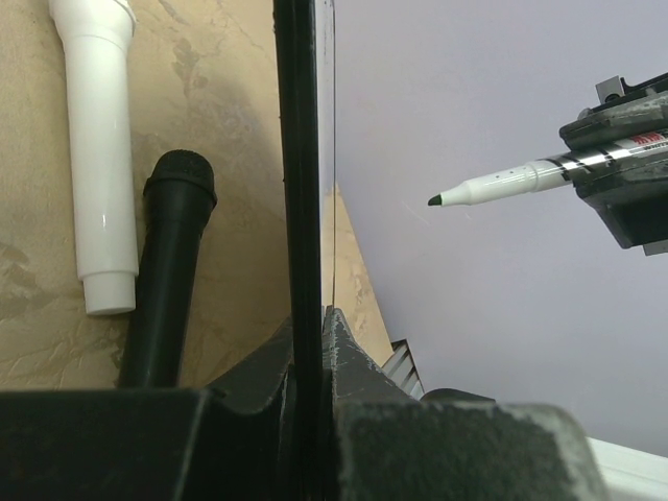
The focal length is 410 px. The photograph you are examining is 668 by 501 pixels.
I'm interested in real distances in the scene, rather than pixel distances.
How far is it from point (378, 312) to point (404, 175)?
22.1cm

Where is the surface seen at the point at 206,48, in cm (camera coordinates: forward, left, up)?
(42.9, 14.3, 21.8)

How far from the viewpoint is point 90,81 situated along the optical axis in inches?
9.71

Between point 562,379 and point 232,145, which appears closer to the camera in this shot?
point 232,145

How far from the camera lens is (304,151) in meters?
0.071

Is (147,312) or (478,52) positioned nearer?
(147,312)

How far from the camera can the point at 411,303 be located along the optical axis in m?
0.673

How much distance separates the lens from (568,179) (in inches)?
4.63

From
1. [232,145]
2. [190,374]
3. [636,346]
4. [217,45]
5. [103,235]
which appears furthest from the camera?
[636,346]

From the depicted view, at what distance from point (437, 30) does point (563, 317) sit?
463 millimetres

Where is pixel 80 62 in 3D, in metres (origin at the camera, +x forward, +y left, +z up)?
(0.248, 0.160, 0.118)

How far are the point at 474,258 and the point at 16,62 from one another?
566 mm

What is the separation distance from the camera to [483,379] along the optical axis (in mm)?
644

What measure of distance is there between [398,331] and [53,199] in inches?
21.66

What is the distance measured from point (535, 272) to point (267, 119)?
16.99 inches

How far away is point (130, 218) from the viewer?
24.3 centimetres

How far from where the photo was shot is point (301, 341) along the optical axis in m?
0.086

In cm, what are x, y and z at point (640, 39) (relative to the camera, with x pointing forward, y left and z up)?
(50.9, -37.8, 27.1)

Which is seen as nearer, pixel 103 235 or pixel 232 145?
pixel 103 235

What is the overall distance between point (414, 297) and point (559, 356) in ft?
0.750

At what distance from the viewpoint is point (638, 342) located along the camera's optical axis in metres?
0.551

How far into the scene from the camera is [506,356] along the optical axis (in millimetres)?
624

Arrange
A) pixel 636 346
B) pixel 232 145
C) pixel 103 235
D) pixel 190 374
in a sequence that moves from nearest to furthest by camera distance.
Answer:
pixel 103 235, pixel 190 374, pixel 232 145, pixel 636 346
